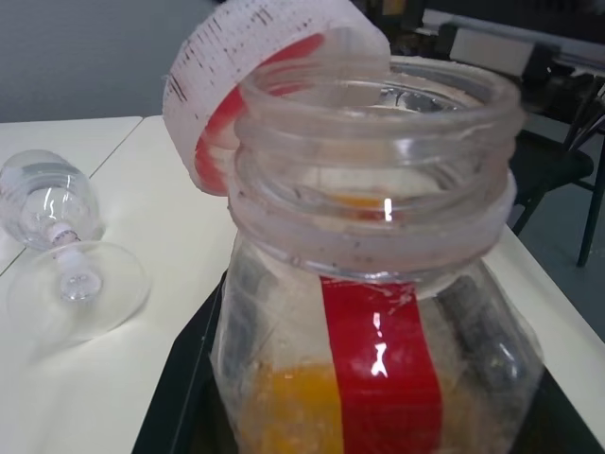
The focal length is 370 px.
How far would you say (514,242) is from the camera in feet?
1.002

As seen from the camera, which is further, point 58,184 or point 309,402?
point 58,184

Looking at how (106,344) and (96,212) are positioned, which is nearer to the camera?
(106,344)

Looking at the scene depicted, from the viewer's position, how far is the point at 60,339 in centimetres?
23.2

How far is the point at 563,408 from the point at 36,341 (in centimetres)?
27.2

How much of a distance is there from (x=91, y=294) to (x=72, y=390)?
6.2 cm

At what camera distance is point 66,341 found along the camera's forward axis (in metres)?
0.231

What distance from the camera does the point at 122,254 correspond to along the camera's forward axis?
287mm

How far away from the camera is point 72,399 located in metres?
0.203

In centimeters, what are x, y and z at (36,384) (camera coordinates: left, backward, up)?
(15.1, -21.0, -8.8)

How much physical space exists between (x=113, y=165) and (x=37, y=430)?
0.308 m

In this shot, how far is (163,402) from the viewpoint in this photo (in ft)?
0.195

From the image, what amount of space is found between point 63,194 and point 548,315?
1.173 ft

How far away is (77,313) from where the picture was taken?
0.806 ft

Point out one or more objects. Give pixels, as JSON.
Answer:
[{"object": "wine glass", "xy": [71, 251]}, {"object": "flip cap", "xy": [213, 90]}]

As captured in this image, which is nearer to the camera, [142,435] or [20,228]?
[142,435]

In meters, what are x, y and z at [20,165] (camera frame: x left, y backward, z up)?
(0.221, -0.290, 0.050)

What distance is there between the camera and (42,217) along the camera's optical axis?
26.9cm
